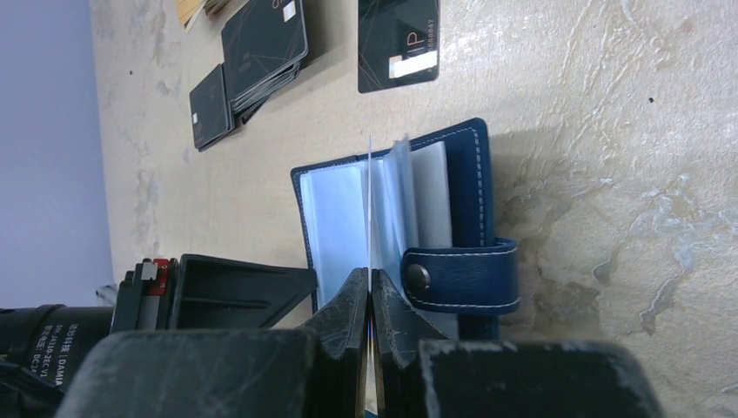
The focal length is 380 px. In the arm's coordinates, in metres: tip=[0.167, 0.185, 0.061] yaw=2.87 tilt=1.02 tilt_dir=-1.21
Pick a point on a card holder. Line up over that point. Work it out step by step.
Card holder: pixel (466, 218)
Going straight down, the gripper lands at: (447, 263)
Gap right in the picture ≈ 0.032 m
Gap up in the picture ≈ 0.026 m
Picture right, in the arm's axes = (cos(yaw), sin(yaw)) = (cos(2.87), sin(2.87)) = (-0.963, 0.268)
Picture up, in the arm's axes = (-sin(yaw), cos(yaw)) = (-0.268, -0.963)
Move = gap right × picture right + gap up × picture up = 0.032 × (-0.963, 0.268) + 0.026 × (-0.268, -0.963) = (-0.038, -0.016) m
Target = tip + move = (0.167, 0.185) + (-0.038, -0.016) = (0.129, 0.169) m
Length of the move = √((-0.038)² + (-0.016)²) = 0.041 m
Lined up before moving (within 0.02 m)? 0.041 ≥ 0.02, so no
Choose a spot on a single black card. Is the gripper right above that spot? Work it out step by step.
Single black card: pixel (399, 43)
Going straight down, the gripper lands at: (447, 263)
Gap right in the picture ≈ -0.027 m
Gap up in the picture ≈ 0.112 m
Picture right, in the arm's axes = (cos(yaw), sin(yaw)) = (cos(2.87), sin(2.87)) = (-0.963, 0.268)
Picture up, in the arm's axes = (-sin(yaw), cos(yaw)) = (-0.268, -0.963)
Move = gap right × picture right + gap up × picture up = -0.027 × (-0.963, 0.268) + 0.112 × (-0.268, -0.963) = (-0.004, -0.115) m
Target = tip + move = (0.167, 0.185) + (-0.004, -0.115) = (0.163, 0.070) m
Length of the move = √((-0.004)² + (-0.115)²) = 0.115 m
Lined up (within 0.02 m)? 0.115 ≥ 0.02, so no
